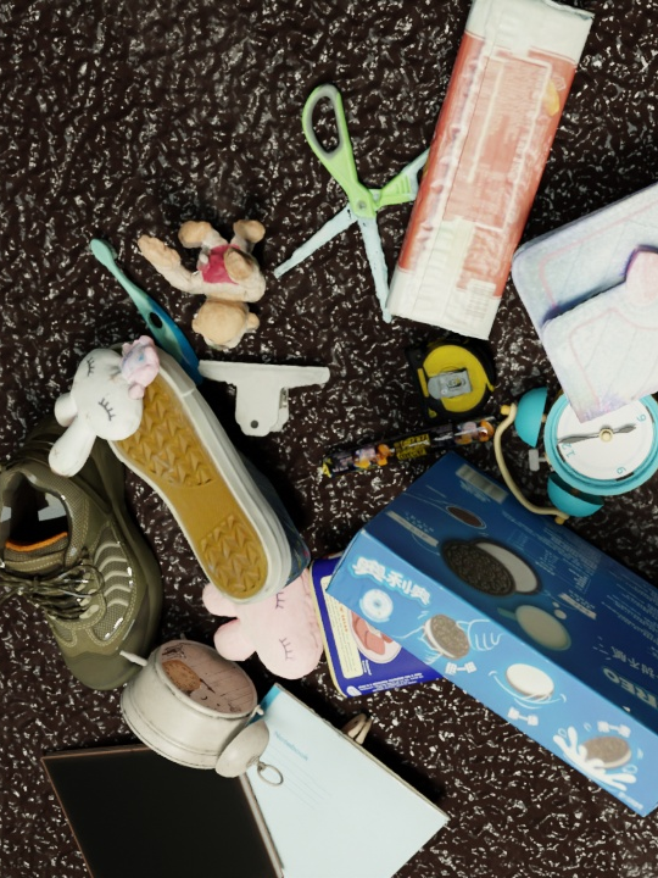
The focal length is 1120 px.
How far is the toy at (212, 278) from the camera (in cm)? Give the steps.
Endpoints: (207, 222), (208, 345)
Physical size ~ 8.9 cm
Size in pixels = sqrt((208 - 207)**2 + (345 - 222)**2) = 123 px
Depth = focal length * physical size / size in pixels = 1120 * 8.9 / 123 = 81.0 cm
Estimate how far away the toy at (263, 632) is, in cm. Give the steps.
Endpoints: (202, 602), (317, 603)
Physical size ~ 9.2 cm
Size in pixels = sqrt((317 - 202)**2 + (603 - 602)**2) = 115 px
Depth = focal length * physical size / size in pixels = 1120 * 9.2 / 115 = 89.6 cm
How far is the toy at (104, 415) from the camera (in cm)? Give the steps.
Endpoints: (124, 344), (77, 473)
Physical size ~ 10.1 cm
Size in pixels = sqrt((124 - 77)**2 + (473 - 344)**2) = 137 px
Depth = focal length * physical size / size in pixels = 1120 * 10.1 / 137 = 82.6 cm
